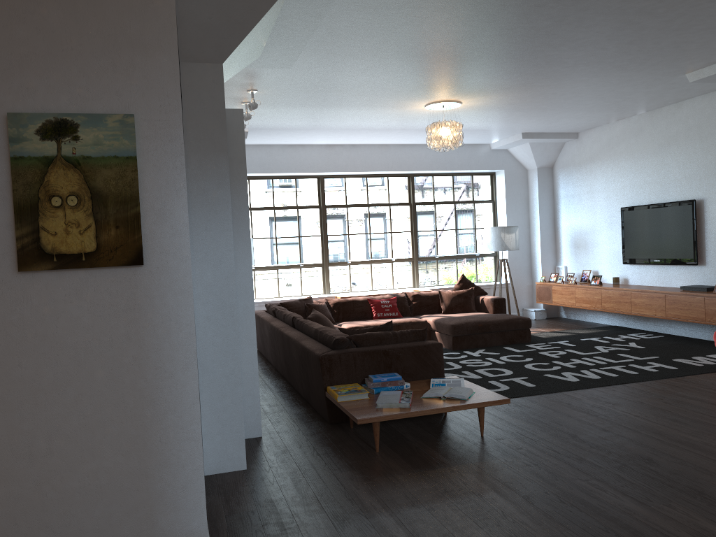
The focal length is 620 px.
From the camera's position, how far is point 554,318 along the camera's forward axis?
34.2 ft

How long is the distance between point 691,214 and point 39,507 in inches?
303

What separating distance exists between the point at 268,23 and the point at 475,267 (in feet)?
24.7

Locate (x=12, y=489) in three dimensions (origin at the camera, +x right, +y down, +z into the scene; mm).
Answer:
(-1327, 851, 2385)

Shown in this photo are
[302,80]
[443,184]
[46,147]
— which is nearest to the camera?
[46,147]

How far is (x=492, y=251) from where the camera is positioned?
998 cm

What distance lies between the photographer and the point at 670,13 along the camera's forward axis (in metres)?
4.65

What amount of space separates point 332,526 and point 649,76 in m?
5.72

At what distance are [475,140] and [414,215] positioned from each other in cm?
156

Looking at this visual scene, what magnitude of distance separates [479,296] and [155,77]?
23.8ft

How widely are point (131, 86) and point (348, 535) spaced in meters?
2.22

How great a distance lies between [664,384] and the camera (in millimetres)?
5518

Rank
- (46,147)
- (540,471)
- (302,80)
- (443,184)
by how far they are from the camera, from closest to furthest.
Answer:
(46,147) → (540,471) → (302,80) → (443,184)

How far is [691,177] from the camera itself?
774 cm

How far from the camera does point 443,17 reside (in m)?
4.49

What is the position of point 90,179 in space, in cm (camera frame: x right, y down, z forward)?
(-104, -35, 242)

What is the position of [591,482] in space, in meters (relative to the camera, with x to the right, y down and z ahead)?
(1.29, 1.18, 3.43)

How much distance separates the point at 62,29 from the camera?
2.41 metres

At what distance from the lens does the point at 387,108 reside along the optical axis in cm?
737

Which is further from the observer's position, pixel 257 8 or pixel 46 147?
pixel 257 8

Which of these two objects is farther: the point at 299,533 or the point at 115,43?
the point at 299,533

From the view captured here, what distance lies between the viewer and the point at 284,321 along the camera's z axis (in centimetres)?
717
